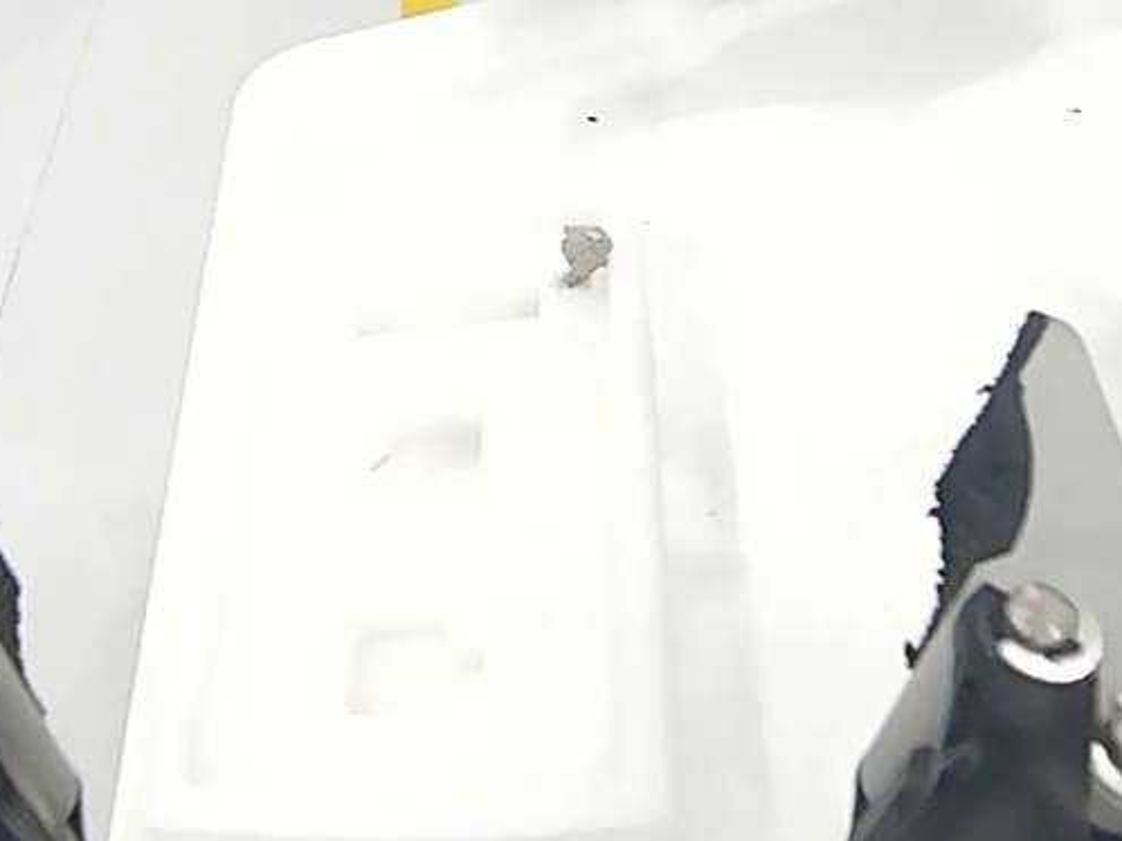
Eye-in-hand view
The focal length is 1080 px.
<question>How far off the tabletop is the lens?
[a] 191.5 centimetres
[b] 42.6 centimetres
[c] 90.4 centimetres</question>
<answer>b</answer>
